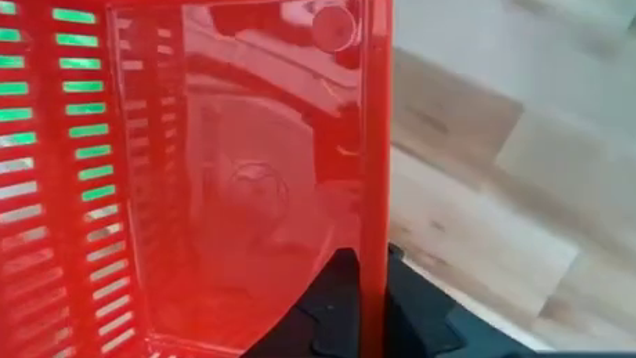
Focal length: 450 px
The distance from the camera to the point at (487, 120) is 20.7 cm.
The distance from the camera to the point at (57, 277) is 15.9 cm.
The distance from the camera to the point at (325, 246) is 16.9 cm.
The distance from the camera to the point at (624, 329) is 18.3 cm.
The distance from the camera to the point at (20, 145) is 14.6 cm.
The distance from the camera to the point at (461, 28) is 21.2 cm.
